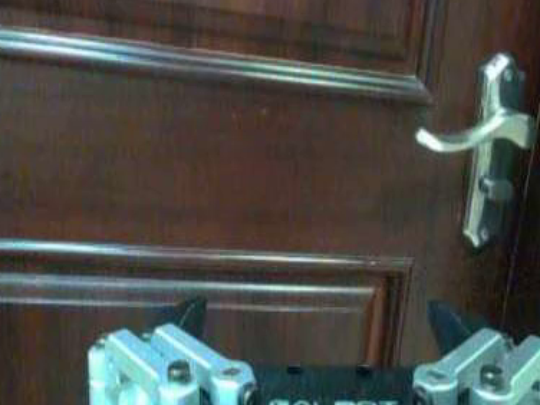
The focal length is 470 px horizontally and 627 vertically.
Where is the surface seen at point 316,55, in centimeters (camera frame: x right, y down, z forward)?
(4.5, -10.3, 43.1)

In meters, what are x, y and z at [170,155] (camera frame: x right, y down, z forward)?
(-0.091, -0.033, 0.435)

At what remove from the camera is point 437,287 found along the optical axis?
1.644 ft

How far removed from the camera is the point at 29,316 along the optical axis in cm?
45.7

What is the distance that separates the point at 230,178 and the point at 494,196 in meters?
0.27

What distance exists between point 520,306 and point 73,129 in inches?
18.21

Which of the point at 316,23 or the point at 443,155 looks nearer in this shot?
the point at 316,23

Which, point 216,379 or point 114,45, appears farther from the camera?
point 114,45

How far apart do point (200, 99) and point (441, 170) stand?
9.74 inches

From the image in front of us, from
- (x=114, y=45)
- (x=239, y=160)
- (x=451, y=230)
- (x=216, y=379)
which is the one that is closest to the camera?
(x=216, y=379)

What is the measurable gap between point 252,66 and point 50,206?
0.20m

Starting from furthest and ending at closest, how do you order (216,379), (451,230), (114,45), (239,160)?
(451,230) → (239,160) → (114,45) → (216,379)

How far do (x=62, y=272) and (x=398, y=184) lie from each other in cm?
33.0

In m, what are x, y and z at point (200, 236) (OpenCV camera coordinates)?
(-0.066, 0.024, 0.458)

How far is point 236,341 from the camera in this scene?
49.0 centimetres

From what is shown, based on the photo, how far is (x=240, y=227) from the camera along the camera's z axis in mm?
460

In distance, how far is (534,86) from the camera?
0.46 m

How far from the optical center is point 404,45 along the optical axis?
1.432 ft

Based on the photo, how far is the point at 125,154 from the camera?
43.1cm

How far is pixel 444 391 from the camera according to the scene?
0.439 feet

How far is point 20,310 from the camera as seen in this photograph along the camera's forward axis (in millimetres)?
455

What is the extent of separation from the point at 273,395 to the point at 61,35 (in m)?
0.35
